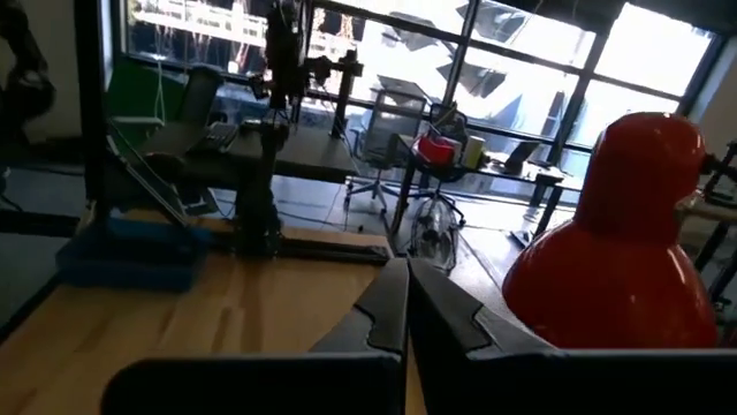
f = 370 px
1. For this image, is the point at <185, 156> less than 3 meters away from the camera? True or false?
true
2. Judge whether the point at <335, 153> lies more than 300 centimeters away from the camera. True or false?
false
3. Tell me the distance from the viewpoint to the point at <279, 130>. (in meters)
1.046 meters
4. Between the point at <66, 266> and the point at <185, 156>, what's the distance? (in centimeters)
69.7 centimeters
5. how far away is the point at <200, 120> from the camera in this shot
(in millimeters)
1814 millimeters
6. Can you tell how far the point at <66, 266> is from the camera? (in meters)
0.727 meters
